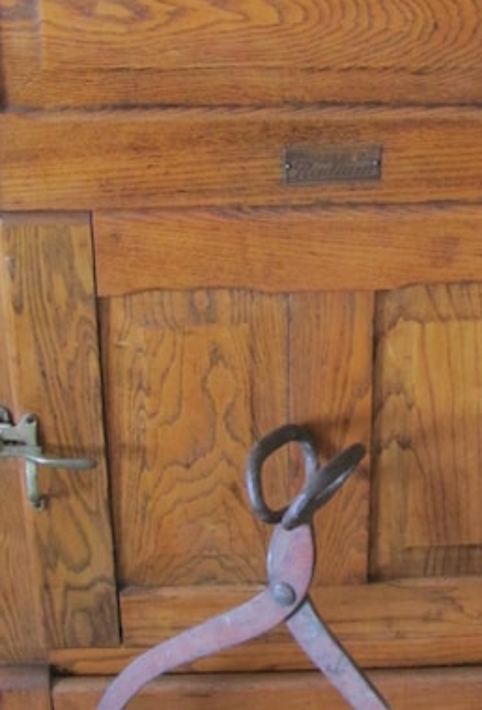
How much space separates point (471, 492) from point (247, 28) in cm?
45

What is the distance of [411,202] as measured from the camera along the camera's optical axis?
3.80ft

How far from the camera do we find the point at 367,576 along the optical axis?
4.34 ft

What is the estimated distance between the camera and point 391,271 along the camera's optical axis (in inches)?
46.4

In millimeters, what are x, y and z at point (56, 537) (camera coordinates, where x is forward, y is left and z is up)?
(1291, 154, -153)

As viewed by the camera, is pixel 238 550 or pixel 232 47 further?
pixel 238 550

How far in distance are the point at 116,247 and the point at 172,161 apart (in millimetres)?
83

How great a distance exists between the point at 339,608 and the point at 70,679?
0.25 meters

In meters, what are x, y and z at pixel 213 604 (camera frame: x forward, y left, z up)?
(1.33, 0.02, -0.22)

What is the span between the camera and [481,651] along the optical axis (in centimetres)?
136

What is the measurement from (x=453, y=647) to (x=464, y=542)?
4.3 inches

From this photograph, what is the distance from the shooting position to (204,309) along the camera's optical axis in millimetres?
1199

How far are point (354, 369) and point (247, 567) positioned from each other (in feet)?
0.72

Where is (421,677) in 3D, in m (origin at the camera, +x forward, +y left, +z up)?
(1.36, -0.16, -0.29)

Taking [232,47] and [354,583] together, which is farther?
[354,583]

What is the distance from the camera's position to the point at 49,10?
3.55 ft

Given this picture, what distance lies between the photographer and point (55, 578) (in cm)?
131

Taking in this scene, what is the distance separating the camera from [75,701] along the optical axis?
1366mm

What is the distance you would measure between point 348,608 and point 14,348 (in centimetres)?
38

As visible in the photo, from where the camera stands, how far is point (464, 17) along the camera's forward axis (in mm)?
1087
